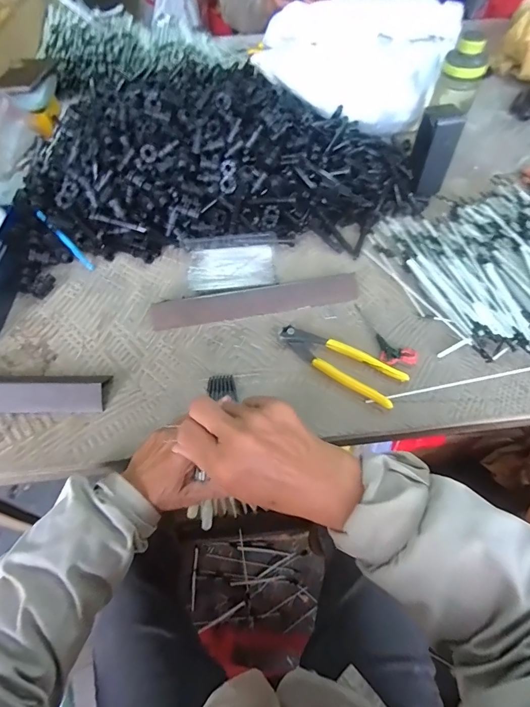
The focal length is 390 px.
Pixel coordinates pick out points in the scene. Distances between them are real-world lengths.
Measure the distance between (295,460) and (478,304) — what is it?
38.8 cm

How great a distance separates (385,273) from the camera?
1.926 feet

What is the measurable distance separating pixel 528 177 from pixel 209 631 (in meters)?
1.23

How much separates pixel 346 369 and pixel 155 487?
25.8 cm

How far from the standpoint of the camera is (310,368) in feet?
1.60

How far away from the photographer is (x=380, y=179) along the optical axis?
678mm

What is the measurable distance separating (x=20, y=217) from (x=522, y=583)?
0.76 metres

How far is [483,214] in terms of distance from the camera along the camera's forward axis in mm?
593

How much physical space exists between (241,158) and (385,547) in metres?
0.61

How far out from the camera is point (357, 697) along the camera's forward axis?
419 millimetres

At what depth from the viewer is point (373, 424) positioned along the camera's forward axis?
0.45 meters

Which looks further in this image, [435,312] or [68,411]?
[435,312]

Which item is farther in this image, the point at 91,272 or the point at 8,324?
the point at 91,272

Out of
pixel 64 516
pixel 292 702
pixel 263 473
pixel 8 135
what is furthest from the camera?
pixel 8 135

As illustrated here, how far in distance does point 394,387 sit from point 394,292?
0.16 m

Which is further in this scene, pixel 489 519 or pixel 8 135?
pixel 8 135

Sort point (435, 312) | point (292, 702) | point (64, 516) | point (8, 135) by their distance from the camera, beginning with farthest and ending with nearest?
point (8, 135) → point (435, 312) → point (292, 702) → point (64, 516)

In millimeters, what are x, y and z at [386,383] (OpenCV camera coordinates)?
(148, 36, 476)

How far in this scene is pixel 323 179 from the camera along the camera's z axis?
25.35 inches

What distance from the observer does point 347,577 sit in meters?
0.53

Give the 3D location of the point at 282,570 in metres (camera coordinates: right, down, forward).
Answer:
(0.048, 0.593, 1.067)

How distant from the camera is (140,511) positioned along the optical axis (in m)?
0.36

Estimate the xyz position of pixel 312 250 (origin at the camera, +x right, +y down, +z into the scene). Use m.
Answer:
(0.075, -0.163, 0.617)
